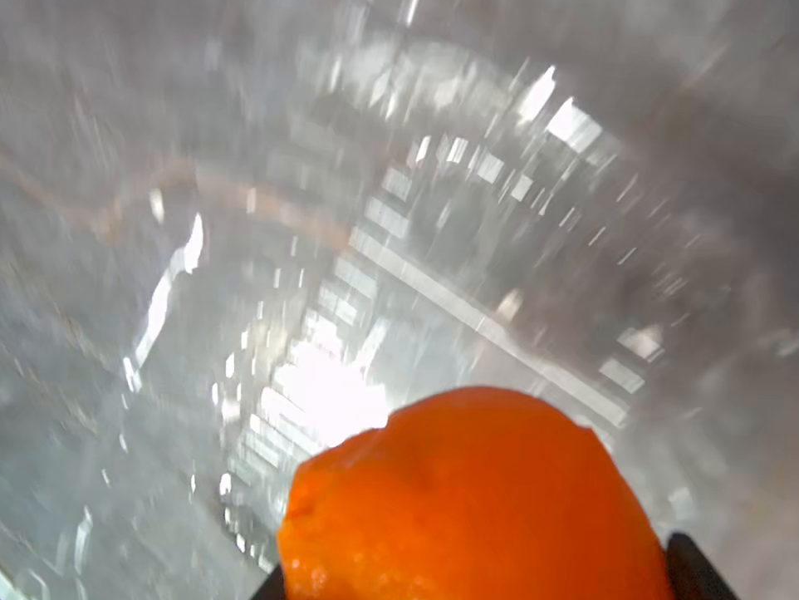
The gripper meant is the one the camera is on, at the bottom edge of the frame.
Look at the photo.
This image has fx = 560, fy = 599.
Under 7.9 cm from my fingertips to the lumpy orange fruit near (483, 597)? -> yes
